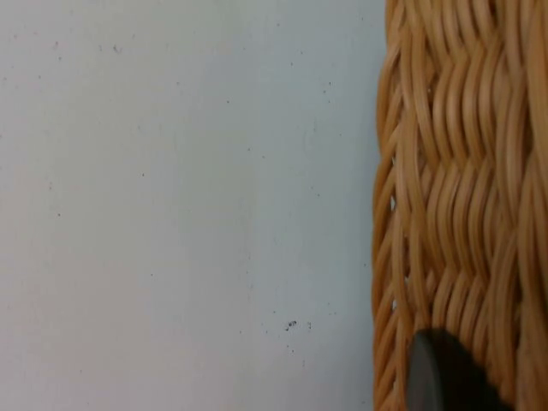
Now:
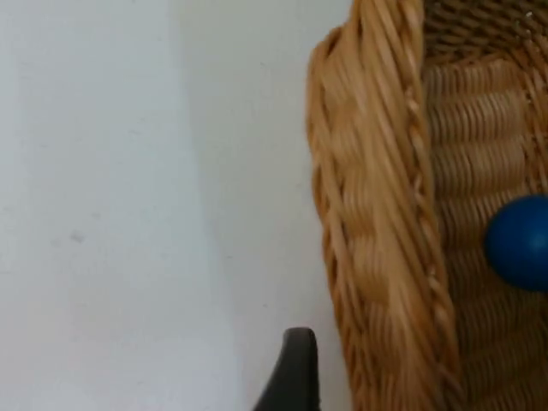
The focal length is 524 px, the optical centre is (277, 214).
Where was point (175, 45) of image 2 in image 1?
out of view
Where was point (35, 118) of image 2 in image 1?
out of view
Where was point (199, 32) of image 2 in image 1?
out of view
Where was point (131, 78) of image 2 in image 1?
out of view
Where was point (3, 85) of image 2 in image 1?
out of view
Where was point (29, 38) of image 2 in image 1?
out of view
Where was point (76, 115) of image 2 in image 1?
out of view
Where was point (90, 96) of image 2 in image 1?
out of view
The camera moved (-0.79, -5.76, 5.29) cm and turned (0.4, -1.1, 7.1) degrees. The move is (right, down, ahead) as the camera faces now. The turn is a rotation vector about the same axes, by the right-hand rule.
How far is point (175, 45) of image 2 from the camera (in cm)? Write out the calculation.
In image 1: out of view, so can't triangulate
Estimated depth ≈ 18.4 cm
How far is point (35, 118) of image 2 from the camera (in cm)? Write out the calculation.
In image 1: out of view, so can't triangulate
Estimated depth ≈ 15.6 cm
